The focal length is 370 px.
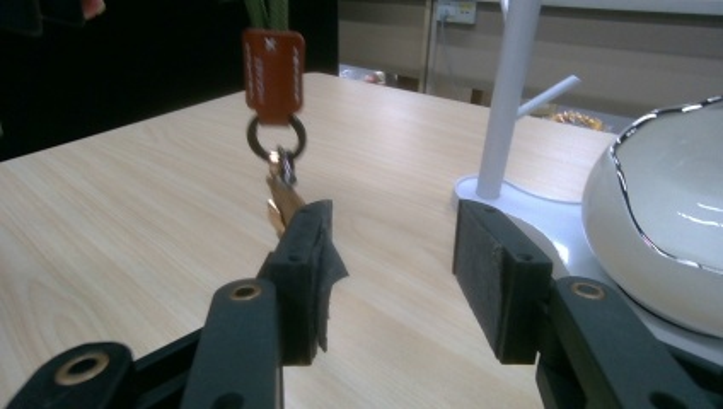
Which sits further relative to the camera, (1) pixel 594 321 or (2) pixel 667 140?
(2) pixel 667 140

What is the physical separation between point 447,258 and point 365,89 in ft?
1.39

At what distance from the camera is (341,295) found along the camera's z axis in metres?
0.24

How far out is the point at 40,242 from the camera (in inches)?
11.27

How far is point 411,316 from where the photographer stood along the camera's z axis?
0.23 metres

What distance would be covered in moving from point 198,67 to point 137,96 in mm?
164

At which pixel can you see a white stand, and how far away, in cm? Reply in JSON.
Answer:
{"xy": [510, 94], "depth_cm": 26.6}

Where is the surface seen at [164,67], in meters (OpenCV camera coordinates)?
(-0.448, -0.312, 0.840)

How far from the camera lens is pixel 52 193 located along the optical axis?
13.68 inches

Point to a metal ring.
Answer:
(277, 138)

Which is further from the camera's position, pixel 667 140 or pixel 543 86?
pixel 543 86

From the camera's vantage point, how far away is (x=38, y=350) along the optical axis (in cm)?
20.8

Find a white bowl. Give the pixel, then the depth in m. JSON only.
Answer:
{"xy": [670, 212], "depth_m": 0.230}

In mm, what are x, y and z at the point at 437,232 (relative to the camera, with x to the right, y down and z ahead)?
(61, 23, 296)

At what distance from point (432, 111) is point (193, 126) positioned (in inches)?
12.83

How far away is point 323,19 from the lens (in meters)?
1.40

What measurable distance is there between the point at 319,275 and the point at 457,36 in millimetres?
1882

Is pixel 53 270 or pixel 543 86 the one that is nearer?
pixel 53 270

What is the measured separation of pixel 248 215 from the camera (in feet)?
1.04

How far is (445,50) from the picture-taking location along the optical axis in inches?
70.85
